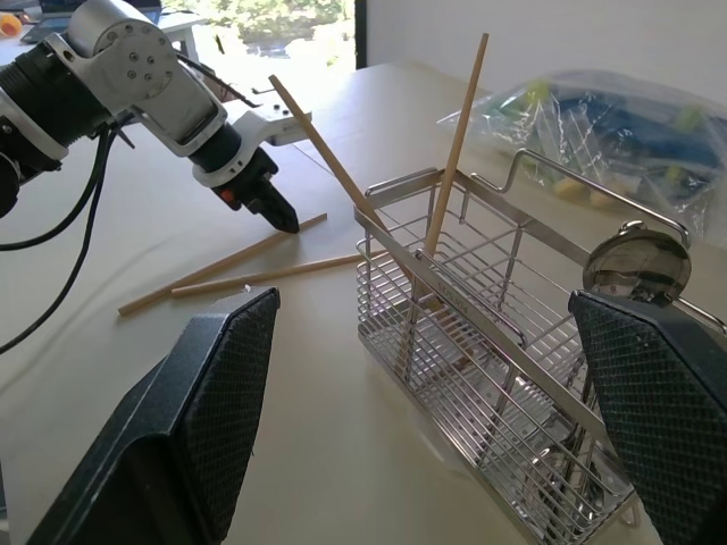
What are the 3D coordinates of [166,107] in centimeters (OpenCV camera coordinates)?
(-14.4, -12.4, 33.5)

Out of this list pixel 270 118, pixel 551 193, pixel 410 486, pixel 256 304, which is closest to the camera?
pixel 256 304

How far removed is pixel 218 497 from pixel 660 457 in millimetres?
68

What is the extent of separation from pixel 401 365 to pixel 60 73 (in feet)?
1.000

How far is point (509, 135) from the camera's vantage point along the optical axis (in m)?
0.568

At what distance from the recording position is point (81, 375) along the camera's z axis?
1.145 feet

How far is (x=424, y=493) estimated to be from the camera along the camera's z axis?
278 millimetres

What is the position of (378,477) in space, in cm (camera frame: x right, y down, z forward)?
(1.3, 13.2, 28.6)

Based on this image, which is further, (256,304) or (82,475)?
(256,304)

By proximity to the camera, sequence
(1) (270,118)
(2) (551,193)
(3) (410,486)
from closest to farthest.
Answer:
(3) (410,486)
(1) (270,118)
(2) (551,193)

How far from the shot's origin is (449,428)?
31.1 centimetres

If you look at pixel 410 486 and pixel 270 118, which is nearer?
pixel 410 486

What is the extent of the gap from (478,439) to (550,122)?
0.415 metres

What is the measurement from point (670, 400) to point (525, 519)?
241mm

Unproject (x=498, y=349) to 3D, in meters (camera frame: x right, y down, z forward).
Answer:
(0.064, 0.035, 0.205)

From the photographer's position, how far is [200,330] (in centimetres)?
7.3

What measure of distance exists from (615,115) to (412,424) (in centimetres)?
46.4

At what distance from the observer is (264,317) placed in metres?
0.091

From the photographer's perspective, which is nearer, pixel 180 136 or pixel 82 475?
pixel 82 475

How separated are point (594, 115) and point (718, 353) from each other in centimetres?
56.4

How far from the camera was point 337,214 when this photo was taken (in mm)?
514

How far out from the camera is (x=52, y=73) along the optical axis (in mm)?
280

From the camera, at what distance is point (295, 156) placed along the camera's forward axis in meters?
0.614
